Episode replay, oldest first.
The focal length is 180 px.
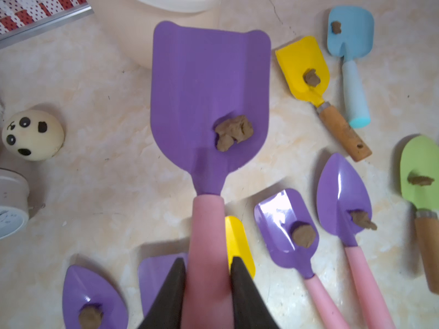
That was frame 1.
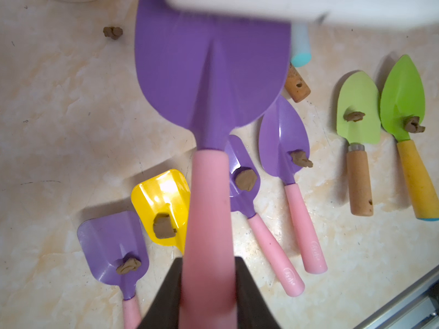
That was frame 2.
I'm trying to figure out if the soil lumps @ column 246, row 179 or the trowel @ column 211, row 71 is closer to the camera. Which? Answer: That would be the trowel.
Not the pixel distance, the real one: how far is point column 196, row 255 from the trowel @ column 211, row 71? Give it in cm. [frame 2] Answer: About 7.5 cm apart.
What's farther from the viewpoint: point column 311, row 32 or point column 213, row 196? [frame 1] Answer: I think point column 311, row 32.
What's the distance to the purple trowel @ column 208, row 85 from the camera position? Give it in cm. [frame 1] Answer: I'd estimate 11.6 cm.
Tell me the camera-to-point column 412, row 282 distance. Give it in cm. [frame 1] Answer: It's 25.3 cm away.
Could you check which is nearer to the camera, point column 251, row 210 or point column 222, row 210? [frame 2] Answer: Looks like point column 222, row 210.
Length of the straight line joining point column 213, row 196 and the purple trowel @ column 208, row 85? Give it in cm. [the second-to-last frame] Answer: About 6.5 cm, straight-line.
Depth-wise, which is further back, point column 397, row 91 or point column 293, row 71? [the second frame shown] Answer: Point column 397, row 91 is the more distant one.
